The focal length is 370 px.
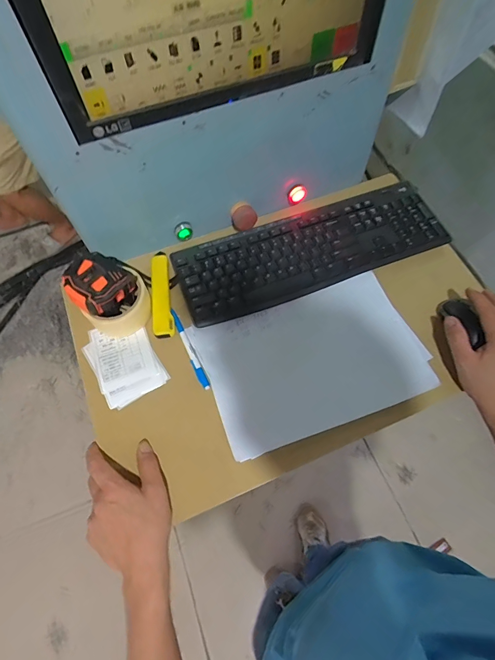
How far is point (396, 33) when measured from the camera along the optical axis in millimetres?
437

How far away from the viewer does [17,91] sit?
367 mm

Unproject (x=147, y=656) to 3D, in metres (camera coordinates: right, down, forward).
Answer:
(-0.095, 0.309, 0.354)

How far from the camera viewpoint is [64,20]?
334 mm

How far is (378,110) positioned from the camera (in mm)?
547

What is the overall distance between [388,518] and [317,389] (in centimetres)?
115.5

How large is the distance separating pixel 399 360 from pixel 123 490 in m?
0.407

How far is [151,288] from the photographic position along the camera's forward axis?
0.569 m

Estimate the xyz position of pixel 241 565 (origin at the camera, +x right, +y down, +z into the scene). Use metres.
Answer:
(-0.023, 0.840, 1.332)

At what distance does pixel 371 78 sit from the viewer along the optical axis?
489 mm

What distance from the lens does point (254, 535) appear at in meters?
1.340

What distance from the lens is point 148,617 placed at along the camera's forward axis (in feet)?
1.224

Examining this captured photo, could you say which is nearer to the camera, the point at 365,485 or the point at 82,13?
the point at 82,13

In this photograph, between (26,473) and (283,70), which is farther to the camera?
(26,473)

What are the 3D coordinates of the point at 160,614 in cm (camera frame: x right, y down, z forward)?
(-8.8, 28.6, 37.6)

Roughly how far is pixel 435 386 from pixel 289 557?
3.510ft

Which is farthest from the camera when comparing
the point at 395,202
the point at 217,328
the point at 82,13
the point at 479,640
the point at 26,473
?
the point at 26,473

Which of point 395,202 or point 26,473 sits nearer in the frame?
point 395,202

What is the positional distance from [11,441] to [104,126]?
5.015ft

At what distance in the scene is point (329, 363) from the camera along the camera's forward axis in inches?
21.52

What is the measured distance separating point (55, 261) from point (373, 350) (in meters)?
1.730

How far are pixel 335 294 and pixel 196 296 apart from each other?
205 millimetres

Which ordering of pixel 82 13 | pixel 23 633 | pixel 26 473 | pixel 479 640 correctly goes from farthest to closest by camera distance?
pixel 26 473
pixel 23 633
pixel 82 13
pixel 479 640
